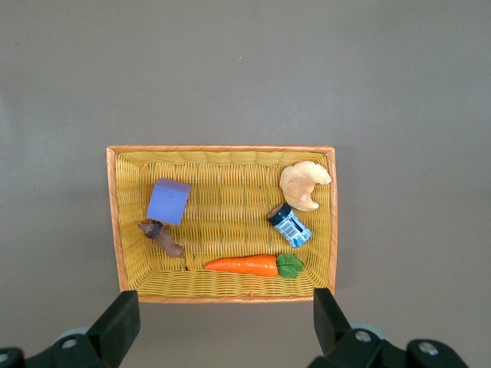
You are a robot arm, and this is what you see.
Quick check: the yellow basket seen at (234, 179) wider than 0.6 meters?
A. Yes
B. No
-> B. No
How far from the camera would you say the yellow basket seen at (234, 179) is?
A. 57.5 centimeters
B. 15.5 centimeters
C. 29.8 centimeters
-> A. 57.5 centimeters
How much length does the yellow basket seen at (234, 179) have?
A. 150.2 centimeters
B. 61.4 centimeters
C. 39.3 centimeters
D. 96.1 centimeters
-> C. 39.3 centimeters
